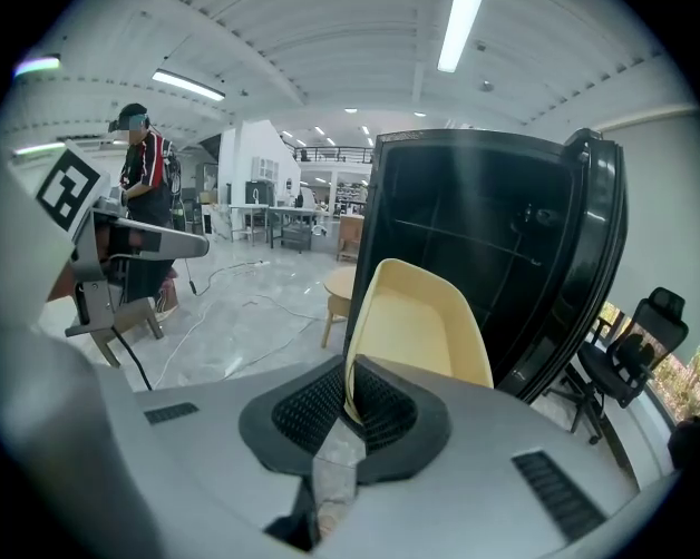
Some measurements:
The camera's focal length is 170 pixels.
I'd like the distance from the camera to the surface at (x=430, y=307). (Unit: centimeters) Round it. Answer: 20 centimeters
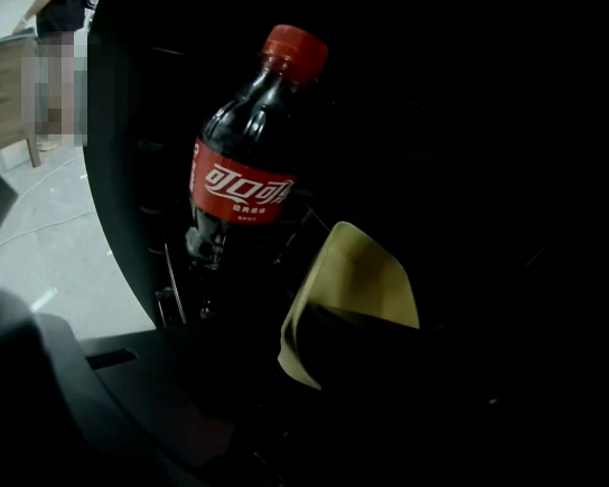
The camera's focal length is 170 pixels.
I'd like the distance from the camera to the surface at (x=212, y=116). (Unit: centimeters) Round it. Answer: 7 centimeters
